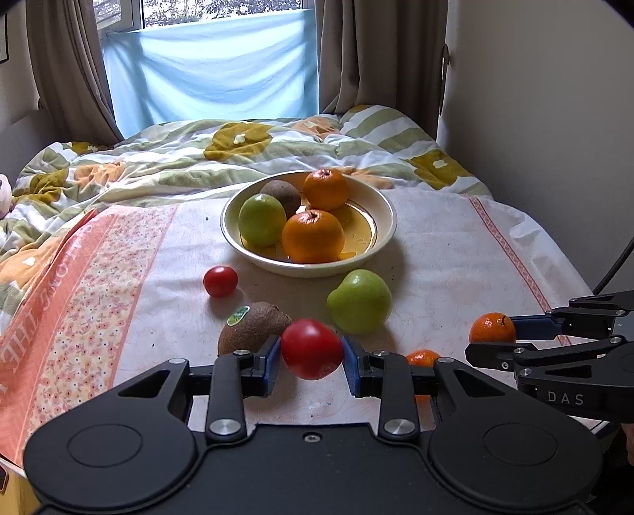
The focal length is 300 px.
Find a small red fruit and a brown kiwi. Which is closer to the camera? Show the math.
Small red fruit: at (221, 279), depth ~ 27.2 cm
Brown kiwi: at (247, 329), depth ~ 21.1 cm
Comparison: 21.1 < 27.2
Answer: brown kiwi
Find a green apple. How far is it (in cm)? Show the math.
Position in the image: (359, 304)
Opposite edges: (339, 326), (383, 280)
Size in the image = sqrt((383 - 339)**2 + (326 - 280)**2) = 64 px
Actual size ~ 5.3 cm
Depth = focal length * actual size / size in the image = 300 * 5.3 / 64 = 24.8 cm
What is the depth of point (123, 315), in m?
0.26
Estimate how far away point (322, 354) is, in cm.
12.9
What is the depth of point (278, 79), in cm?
128.9
